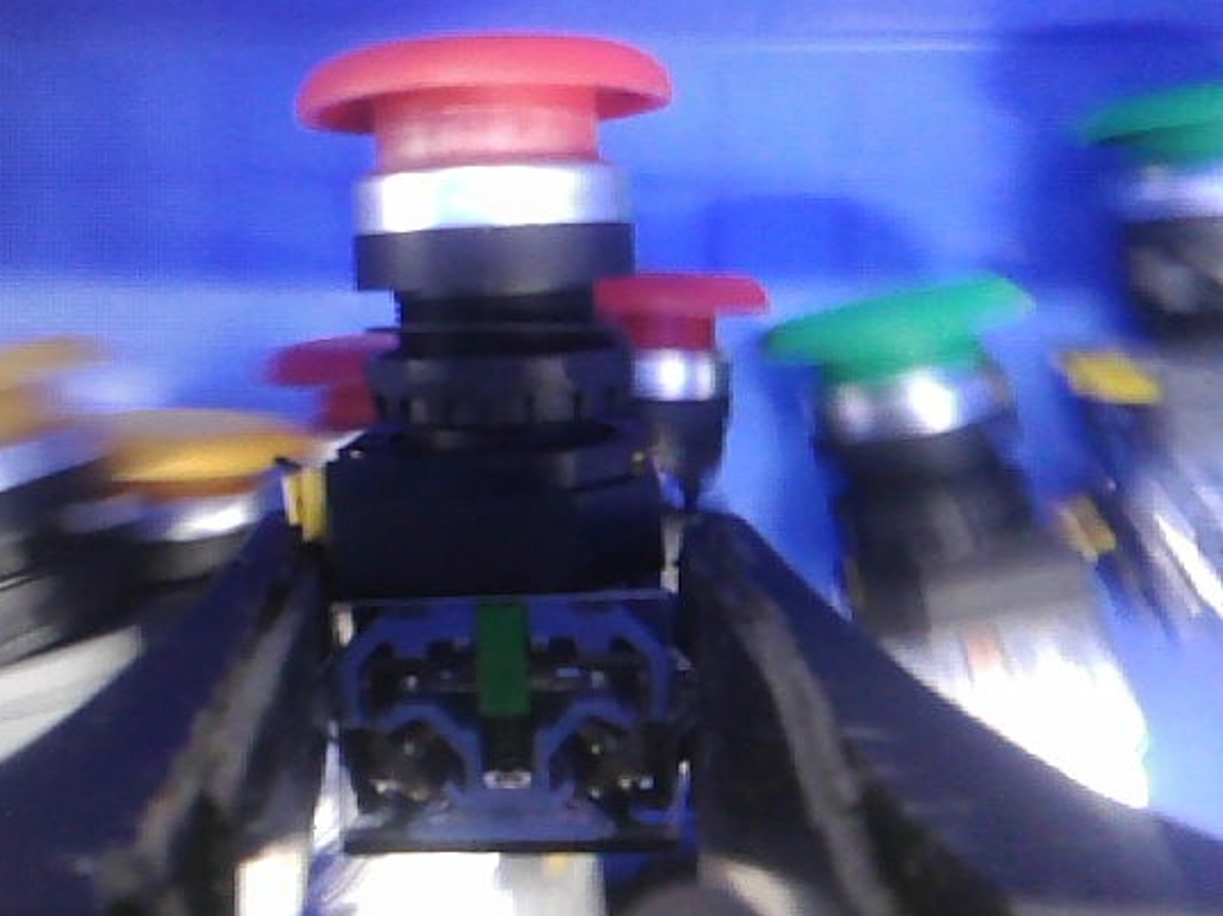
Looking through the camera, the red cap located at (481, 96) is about 0.11 metres away.
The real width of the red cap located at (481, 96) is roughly 0.01 metres.
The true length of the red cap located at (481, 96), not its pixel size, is 0.04 metres.
